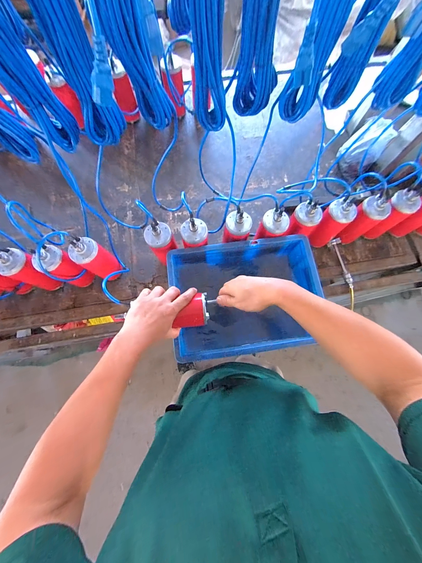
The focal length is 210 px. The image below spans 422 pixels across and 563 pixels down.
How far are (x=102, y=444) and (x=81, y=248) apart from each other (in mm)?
437

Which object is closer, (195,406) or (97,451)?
(97,451)

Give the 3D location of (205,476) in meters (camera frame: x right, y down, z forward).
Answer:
(-0.006, 0.199, 0.209)

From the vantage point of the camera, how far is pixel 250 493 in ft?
0.606

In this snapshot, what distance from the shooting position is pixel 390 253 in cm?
72.8

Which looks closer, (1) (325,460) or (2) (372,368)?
(1) (325,460)

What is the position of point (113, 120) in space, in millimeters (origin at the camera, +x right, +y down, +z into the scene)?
(-195, -321, 410)

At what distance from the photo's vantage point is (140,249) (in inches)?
28.68

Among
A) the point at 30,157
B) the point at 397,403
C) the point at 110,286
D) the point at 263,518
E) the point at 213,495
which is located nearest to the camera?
the point at 263,518

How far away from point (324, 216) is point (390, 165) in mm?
328

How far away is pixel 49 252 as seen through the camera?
0.543m

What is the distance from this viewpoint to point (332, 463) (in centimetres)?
19.9

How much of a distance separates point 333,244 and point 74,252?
806 millimetres

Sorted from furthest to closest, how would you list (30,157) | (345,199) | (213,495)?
1. (345,199)
2. (30,157)
3. (213,495)

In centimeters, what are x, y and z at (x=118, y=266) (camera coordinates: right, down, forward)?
(-29.8, -4.7, 66.3)

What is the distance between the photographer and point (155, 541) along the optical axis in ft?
0.577

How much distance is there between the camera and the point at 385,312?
1420 millimetres

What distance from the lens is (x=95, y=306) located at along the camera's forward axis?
2.213 ft

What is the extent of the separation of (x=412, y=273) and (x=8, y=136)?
1.142 metres

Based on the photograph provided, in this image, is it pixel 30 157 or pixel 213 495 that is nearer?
pixel 213 495

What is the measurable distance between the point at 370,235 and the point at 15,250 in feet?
3.687

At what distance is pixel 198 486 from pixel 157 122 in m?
0.597

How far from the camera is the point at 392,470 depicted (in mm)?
194
